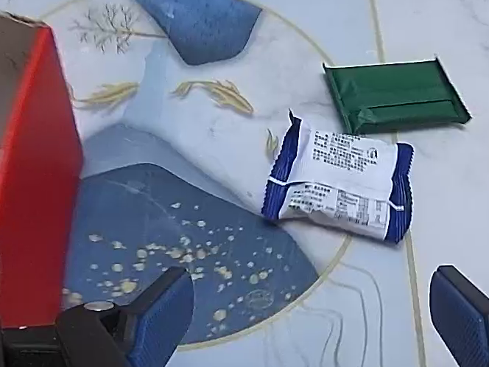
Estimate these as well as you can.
<question>Getting the red-and-white box at column 32, row 156 to the white-and-blue snack packet at column 339, row 187 means moving it which way on screen, right or left?</question>
<answer>right</answer>
<question>For the white-and-blue snack packet at column 339, row 187 to reach the red-and-white box at column 32, row 156, which depth direction relative to the camera is needed: farther or closer?</question>
<answer>closer</answer>
<question>To get the dark green packet at column 396, row 95 to the red-and-white box at column 32, row 156, which way does it have to go in the frame: down or up?</question>
<answer>down</answer>
<question>For the red-and-white box at column 32, row 156 to end up at the dark green packet at column 396, row 95, does it shift right or left?</question>
<answer>right</answer>
<question>In the image, to move the white-and-blue snack packet at column 339, row 187 to the dark green packet at column 396, row 95, is the direction down or up?</question>
<answer>up</answer>
